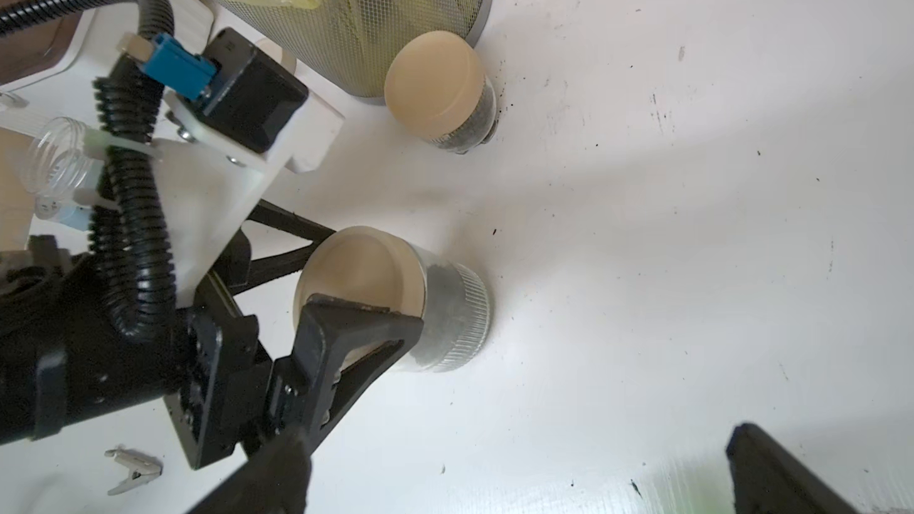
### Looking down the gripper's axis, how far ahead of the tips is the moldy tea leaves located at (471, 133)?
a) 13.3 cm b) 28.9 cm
b

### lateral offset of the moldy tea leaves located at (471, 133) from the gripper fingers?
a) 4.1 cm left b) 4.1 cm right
a

